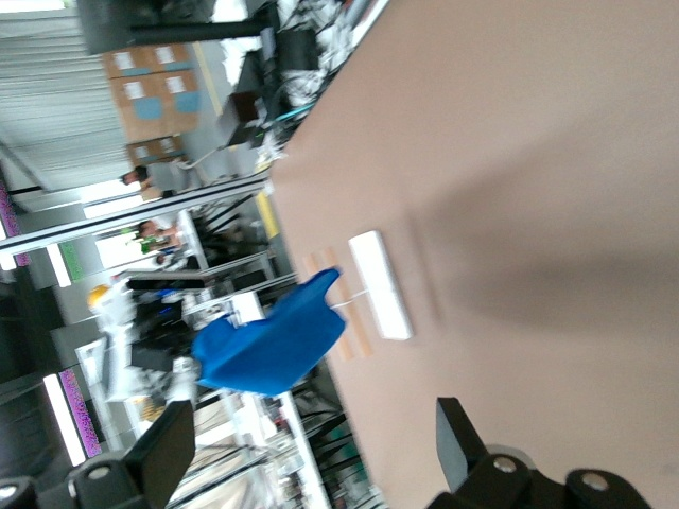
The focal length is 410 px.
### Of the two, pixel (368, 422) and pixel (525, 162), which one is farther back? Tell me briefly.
My answer is pixel (368, 422).

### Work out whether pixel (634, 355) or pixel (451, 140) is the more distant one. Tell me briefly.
Pixel (451, 140), by depth.

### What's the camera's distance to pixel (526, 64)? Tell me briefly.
Roughly 18.0 inches.

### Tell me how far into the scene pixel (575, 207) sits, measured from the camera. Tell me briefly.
I'd say 18.1 inches.

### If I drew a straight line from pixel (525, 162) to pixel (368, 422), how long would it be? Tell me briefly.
Looks like 38.8 inches.

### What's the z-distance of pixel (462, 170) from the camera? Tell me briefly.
Its depth is about 23.5 inches.

